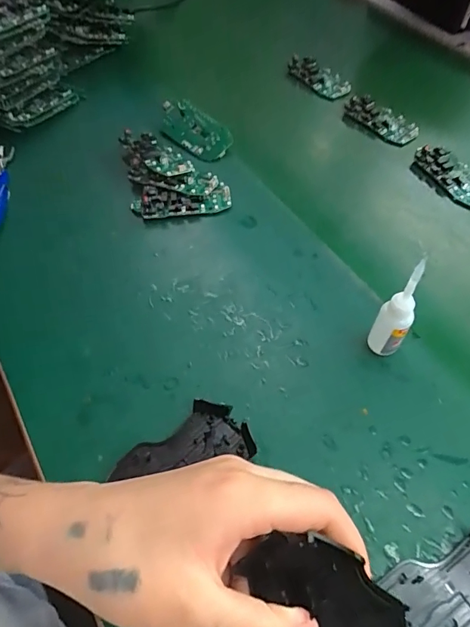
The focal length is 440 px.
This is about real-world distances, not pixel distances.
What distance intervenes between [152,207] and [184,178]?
0.164 ft

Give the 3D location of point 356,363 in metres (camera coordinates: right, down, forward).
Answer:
(0.097, 0.040, 0.348)

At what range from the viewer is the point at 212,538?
0.575ft

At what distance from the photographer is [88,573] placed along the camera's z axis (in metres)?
0.174

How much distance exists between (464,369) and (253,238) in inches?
8.40

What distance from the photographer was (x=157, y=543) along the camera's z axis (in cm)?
17.5

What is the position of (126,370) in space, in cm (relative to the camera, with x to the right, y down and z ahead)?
(-8.5, 4.5, 34.4)

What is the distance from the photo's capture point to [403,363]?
0.347m

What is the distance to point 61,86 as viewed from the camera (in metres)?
0.533

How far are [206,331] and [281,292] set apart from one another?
7.6 centimetres

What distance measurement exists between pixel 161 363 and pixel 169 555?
0.611 ft

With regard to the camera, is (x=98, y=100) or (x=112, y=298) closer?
(x=112, y=298)

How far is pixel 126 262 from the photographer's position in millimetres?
403

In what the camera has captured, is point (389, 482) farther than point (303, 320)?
No

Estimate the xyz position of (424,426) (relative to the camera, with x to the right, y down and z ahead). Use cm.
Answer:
(13.8, 8.2, 31.8)

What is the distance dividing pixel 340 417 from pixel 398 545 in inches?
3.49

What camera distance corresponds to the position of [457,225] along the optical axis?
44.3cm

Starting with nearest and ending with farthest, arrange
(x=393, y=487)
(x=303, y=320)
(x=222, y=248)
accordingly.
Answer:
(x=393, y=487)
(x=303, y=320)
(x=222, y=248)

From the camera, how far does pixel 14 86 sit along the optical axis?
0.487 metres

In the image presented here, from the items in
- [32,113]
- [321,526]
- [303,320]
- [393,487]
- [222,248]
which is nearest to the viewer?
[321,526]

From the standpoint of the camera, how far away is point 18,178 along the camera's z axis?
0.466 metres

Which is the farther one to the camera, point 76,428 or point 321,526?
point 76,428

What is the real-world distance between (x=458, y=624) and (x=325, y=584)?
0.416ft
